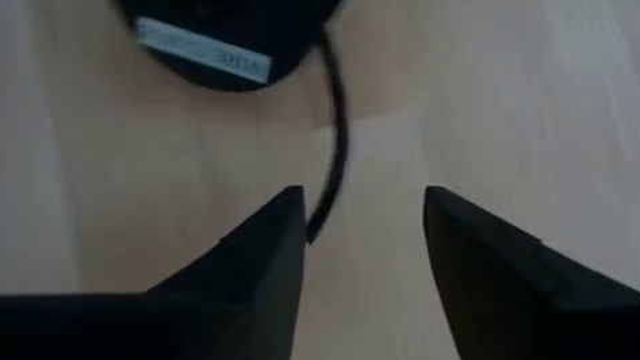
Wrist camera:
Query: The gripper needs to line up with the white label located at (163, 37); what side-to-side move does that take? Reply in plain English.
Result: Roughly 2.4 in to the left for the white label located at (163, 37).
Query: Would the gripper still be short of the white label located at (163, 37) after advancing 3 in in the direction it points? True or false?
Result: false
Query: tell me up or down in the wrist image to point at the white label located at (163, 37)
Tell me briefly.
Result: Needs to go up.
